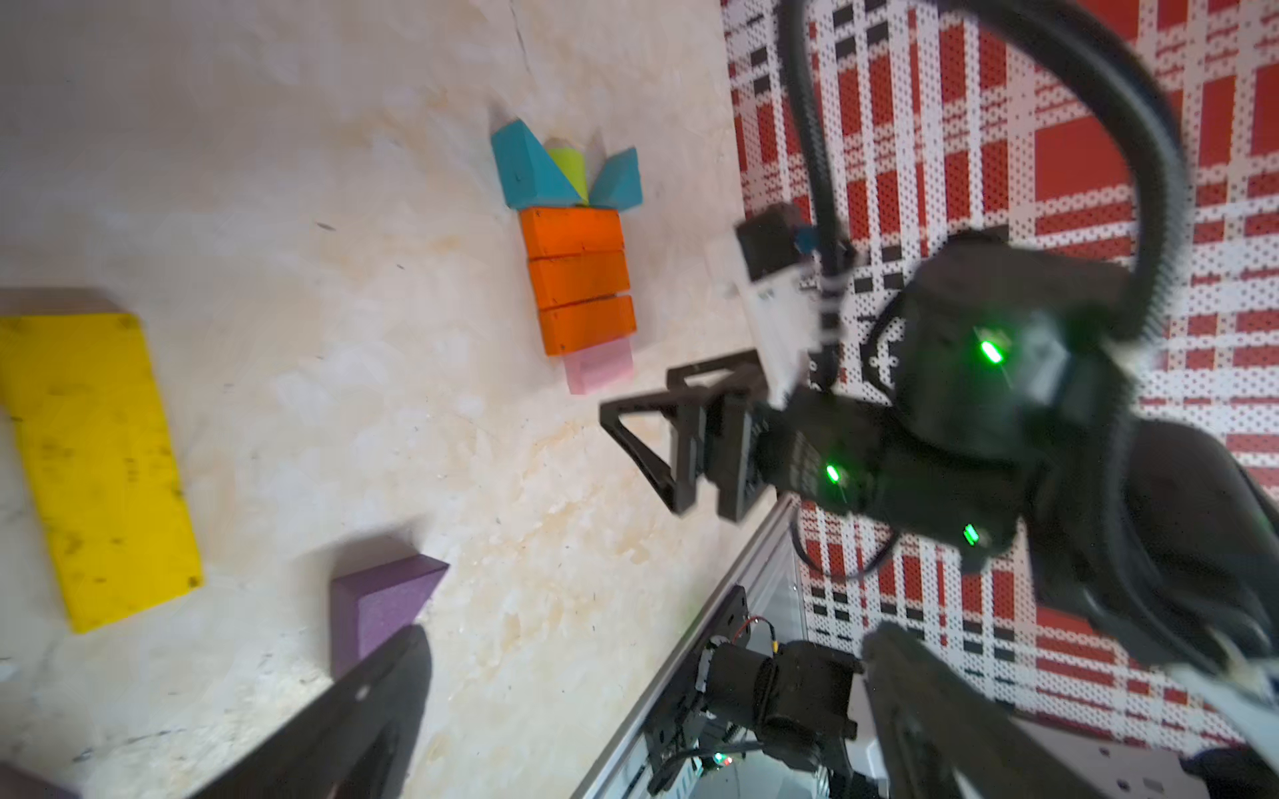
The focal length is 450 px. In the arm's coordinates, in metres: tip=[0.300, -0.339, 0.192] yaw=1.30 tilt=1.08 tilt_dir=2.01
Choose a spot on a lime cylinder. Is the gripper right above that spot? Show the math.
Lime cylinder: pixel (572, 165)
Where the gripper would land: (321, 555)
Gap right in the picture ≈ 0.116 m
Gap up in the picture ≈ 0.223 m
Picture right, in the arm's axes = (cos(yaw), sin(yaw)) = (cos(1.30), sin(1.30)) = (0.267, 0.964)
Picture up, in the arm's axes = (-sin(yaw), cos(yaw)) = (-0.964, 0.267)
Move = gap right · picture right + gap up · picture up = 0.116 · (0.267, 0.964) + 0.223 · (-0.964, 0.267) = (-0.184, 0.171) m
Target = tip + move = (0.300, -0.339) + (-0.184, 0.171) = (0.116, -0.168) m
Length of the move = √((-0.184)² + 0.171²) = 0.251 m
Lined up (within 0.02 m)? 0.251 ≥ 0.02, so no
